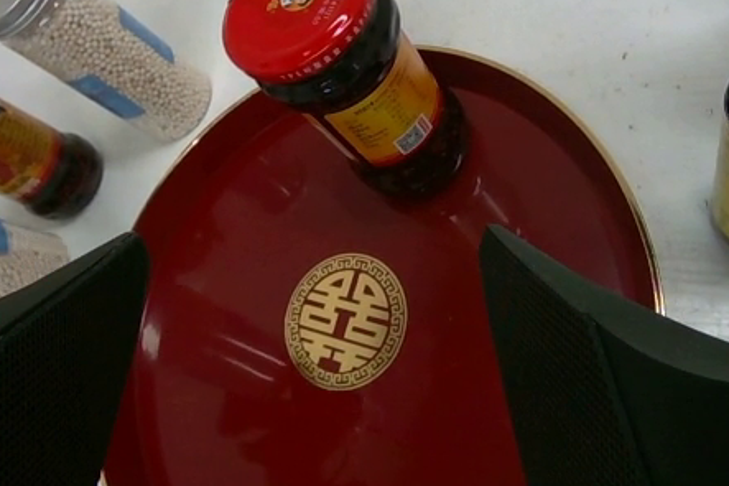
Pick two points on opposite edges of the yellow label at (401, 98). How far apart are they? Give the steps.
True span: about 4.8 cm
Opposite edges: (354, 148), (428, 71)
Span in the image = sqrt((428 - 354)^2 + (148 - 71)^2) = 107 px
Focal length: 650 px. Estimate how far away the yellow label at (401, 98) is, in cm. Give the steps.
Depth = focal length * true span / span in the image = 650 * 4.8 / 107 = 29.2 cm
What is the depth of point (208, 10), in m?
0.503
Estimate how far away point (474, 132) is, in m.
0.343
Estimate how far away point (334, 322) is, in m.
0.336
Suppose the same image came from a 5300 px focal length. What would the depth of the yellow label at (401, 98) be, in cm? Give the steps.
Depth = focal length * true span / span in the image = 5300 * 4.8 / 107 = 237.8 cm
